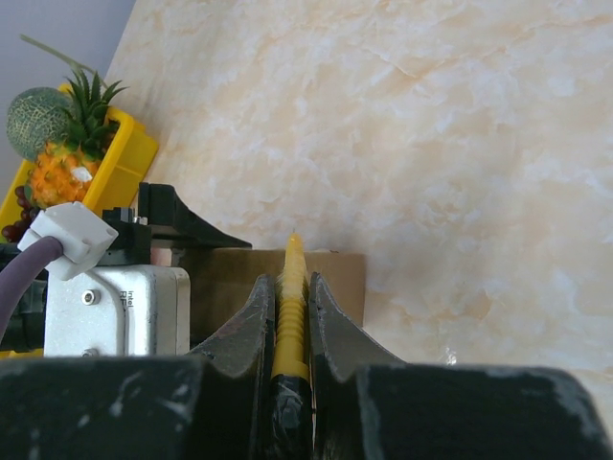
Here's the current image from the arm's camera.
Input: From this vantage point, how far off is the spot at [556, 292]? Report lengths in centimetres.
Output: 23.8
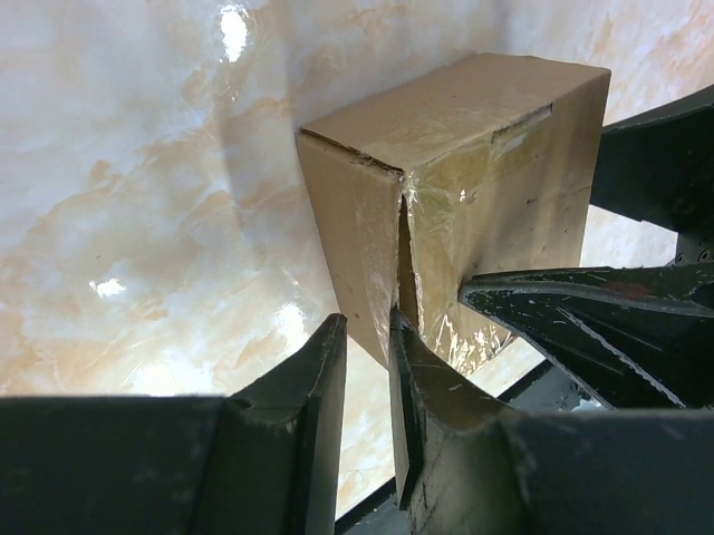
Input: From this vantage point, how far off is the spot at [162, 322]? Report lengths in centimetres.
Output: 15.9
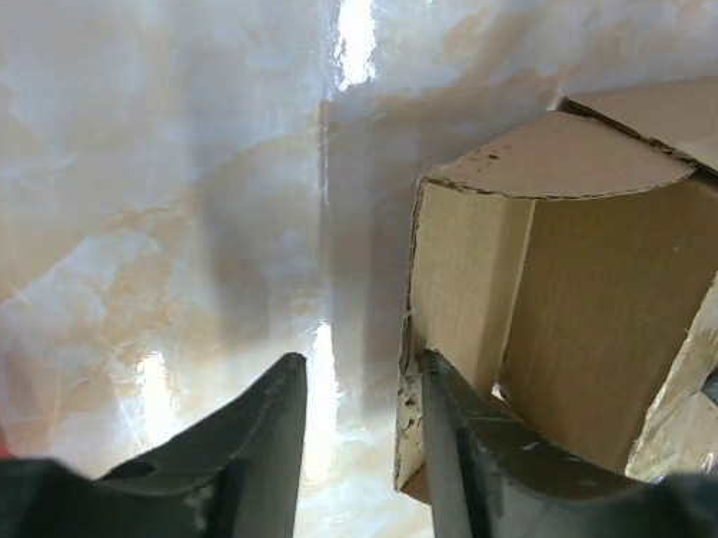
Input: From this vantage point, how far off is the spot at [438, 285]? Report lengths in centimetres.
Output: 13.6
